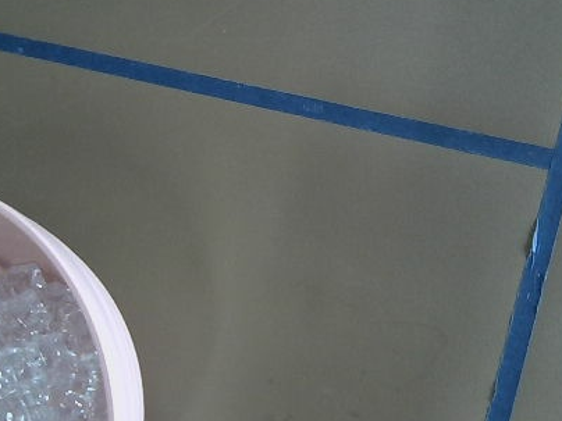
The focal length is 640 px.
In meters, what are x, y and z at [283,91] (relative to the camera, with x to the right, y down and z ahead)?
(0.001, -0.061, 0.329)

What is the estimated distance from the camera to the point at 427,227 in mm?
306

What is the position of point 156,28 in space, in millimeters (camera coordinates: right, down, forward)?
(-66, -97, 347)

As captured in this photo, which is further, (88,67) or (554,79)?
(88,67)

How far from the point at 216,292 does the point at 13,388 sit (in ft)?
0.33

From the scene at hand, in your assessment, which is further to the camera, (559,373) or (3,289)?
(3,289)

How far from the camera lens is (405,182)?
0.31m

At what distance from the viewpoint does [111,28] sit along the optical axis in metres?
0.35

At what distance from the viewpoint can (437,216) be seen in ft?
1.00

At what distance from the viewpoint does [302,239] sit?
317 mm

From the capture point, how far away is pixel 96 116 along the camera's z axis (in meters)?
0.35

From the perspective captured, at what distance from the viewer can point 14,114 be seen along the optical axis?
0.36m

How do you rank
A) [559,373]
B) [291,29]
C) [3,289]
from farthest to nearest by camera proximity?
[291,29] > [3,289] > [559,373]

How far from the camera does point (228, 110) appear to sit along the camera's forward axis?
333mm

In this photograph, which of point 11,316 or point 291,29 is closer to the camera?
point 11,316

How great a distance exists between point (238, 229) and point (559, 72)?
6.75 inches

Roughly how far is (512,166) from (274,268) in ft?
0.41

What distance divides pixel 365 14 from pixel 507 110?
85 millimetres

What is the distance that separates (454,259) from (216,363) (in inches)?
4.99

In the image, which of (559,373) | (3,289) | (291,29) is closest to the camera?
(559,373)

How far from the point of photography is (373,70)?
321 millimetres

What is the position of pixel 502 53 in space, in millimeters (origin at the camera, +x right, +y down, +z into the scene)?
(107, -75, 310)

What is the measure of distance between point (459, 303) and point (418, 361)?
34 millimetres
